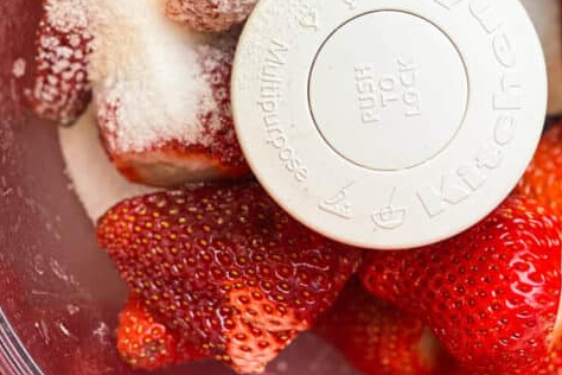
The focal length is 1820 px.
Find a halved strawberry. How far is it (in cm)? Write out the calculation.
Location: (227, 267)
Opposite edges: (97, 226), (331, 304)
Size in pixels = √((331 - 97)² + (304 - 226)²) = 247 px
Real size ≈ 5.4 cm
Distance from the camera = focal length × real size / size in pixels = 1820 × 5.4 / 247 = 39.8 cm
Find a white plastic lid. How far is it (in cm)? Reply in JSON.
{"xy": [389, 91], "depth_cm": 39.0}
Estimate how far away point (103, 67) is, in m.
0.413
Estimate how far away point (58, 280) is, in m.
0.421
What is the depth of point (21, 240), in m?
0.417
